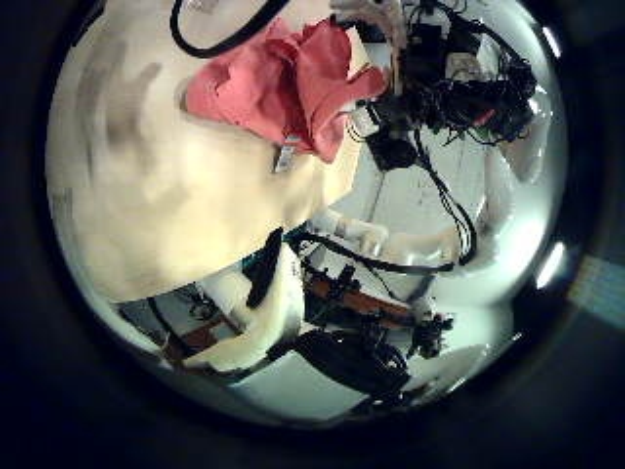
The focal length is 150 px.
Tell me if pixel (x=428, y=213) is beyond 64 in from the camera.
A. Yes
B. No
B
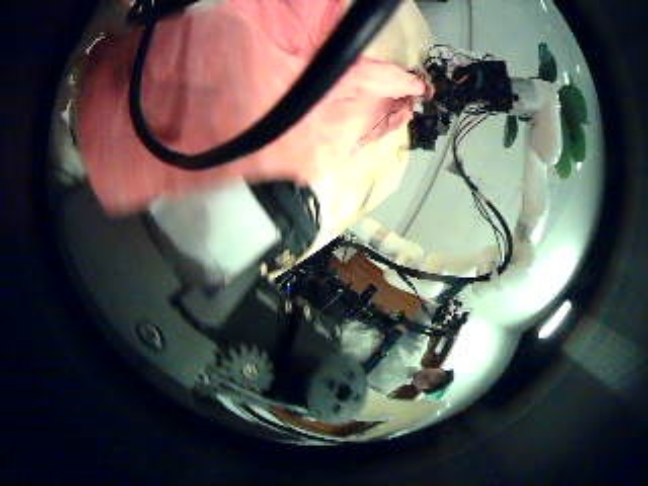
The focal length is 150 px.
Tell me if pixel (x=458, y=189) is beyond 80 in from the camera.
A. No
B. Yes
A
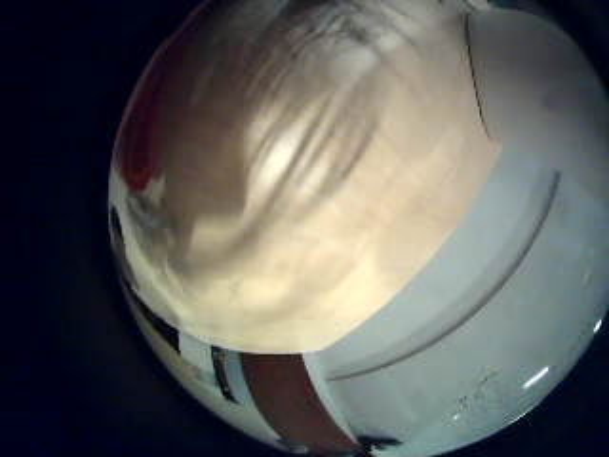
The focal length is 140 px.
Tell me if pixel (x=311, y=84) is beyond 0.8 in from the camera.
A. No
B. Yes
B
